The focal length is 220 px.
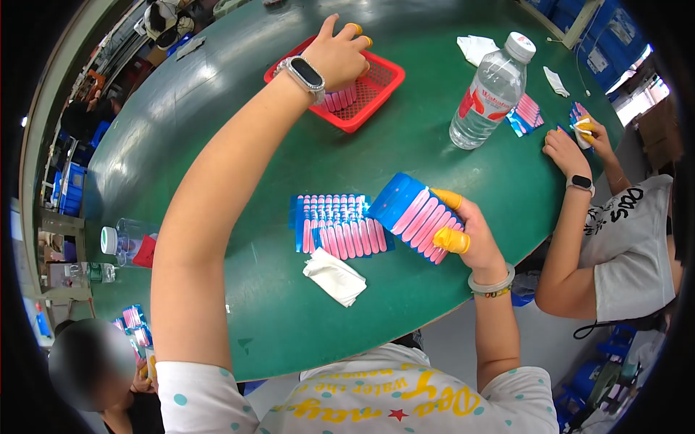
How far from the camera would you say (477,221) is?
0.743ft

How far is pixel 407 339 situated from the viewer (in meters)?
0.402

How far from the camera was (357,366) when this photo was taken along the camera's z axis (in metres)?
0.294

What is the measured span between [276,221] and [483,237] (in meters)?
0.302

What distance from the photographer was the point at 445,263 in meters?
0.311

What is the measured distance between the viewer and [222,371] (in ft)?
0.404

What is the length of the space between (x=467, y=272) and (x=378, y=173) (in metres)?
0.212

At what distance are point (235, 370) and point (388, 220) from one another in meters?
0.417

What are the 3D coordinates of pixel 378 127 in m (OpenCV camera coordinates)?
(0.046, -0.141, 0.359)

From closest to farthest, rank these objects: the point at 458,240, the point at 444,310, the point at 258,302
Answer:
1. the point at 458,240
2. the point at 444,310
3. the point at 258,302

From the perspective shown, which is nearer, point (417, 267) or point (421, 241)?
point (421, 241)

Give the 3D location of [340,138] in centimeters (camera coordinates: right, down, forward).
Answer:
(-1.8, -12.2, 36.2)

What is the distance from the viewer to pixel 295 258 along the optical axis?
0.336 meters

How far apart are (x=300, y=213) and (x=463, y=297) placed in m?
0.291

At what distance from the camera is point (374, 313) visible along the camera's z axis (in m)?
0.309

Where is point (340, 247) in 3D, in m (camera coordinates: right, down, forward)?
(-0.016, 0.053, 0.325)

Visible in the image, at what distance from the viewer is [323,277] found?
0.311m

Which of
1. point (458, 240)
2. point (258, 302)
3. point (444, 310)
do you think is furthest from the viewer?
point (258, 302)

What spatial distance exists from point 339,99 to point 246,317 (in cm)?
41.2

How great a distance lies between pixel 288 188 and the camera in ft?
1.176

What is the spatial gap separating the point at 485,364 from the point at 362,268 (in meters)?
0.274

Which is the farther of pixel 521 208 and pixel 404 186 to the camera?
pixel 521 208
